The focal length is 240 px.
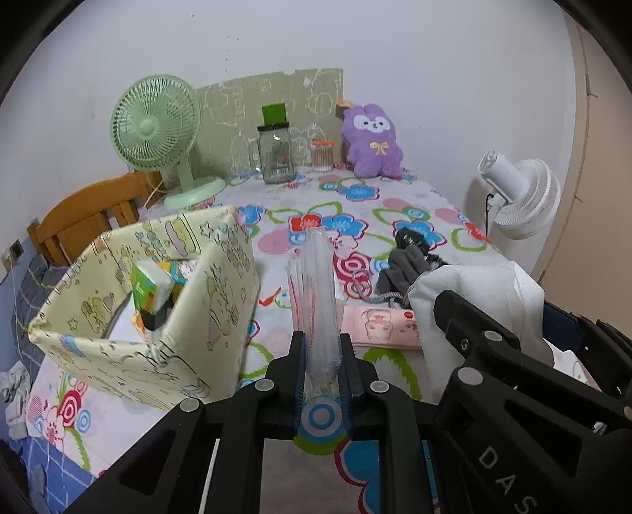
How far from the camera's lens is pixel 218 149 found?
574 millimetres

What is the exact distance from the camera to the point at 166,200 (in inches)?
19.74

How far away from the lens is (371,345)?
0.193 metres

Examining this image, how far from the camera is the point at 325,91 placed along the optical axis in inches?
19.70

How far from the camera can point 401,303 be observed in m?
0.225

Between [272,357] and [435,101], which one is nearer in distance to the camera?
[272,357]

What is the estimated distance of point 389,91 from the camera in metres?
0.500

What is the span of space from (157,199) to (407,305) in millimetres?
728

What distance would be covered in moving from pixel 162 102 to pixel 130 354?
0.467 meters

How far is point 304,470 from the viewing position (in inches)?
4.87

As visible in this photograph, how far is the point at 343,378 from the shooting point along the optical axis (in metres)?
0.085

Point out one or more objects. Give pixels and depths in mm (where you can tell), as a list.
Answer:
- yellow cartoon-print fabric box (158, 308): 176 mm
- purple plush (371, 142): 487 mm
- white fan (518, 194): 502 mm
- pink tissue pack (381, 322): 204 mm
- cotton-swab pot (322, 155): 545 mm
- glass jar (275, 154)

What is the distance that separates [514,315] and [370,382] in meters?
0.080

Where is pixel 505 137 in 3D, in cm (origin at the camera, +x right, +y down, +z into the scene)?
(66.3, -49.0, 56.0)

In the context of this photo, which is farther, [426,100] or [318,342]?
[426,100]

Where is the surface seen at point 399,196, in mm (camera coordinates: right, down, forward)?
(157, -153, 433)

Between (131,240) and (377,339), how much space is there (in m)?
0.270

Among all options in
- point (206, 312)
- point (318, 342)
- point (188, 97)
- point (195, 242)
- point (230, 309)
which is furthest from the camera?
point (188, 97)
